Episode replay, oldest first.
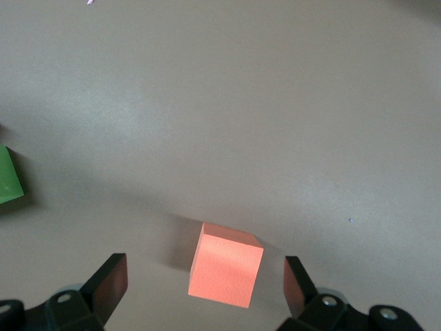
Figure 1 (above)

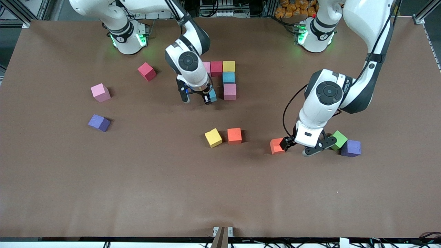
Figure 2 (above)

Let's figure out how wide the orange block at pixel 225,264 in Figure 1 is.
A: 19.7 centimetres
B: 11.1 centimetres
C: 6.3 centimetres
C
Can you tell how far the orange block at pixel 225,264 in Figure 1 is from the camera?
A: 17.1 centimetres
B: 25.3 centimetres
B
